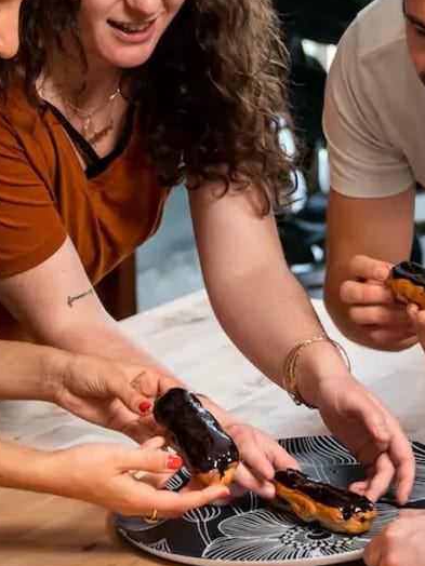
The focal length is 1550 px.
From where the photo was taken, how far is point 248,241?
7.42ft

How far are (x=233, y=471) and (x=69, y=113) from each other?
71 cm

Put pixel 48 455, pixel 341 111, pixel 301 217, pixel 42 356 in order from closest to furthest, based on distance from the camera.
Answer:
pixel 48 455, pixel 42 356, pixel 341 111, pixel 301 217

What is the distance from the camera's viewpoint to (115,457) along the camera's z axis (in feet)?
5.35

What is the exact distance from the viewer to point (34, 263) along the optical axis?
2.08 m

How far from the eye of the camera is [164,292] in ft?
15.6

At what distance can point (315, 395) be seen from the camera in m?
2.05

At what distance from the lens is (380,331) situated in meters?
2.11

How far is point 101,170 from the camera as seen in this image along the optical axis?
2.25 m

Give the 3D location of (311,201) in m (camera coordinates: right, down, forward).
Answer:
(0.28, -0.23, 4.37)

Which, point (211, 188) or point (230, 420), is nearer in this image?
point (230, 420)

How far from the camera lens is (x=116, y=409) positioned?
1926 mm

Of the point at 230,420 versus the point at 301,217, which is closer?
the point at 230,420

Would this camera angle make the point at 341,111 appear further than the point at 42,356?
Yes

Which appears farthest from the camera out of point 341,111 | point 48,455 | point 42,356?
point 341,111

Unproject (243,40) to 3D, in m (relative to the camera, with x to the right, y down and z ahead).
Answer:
(0.05, -0.35, 2.23)

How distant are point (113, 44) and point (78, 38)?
6cm

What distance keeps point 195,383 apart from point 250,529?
1.79 feet

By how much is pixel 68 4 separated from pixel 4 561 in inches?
29.9

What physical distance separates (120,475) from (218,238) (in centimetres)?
69

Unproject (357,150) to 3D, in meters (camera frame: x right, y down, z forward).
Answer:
(0.22, -0.20, 2.36)

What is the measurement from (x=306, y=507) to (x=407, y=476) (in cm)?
15

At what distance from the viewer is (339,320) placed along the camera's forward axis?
246 centimetres
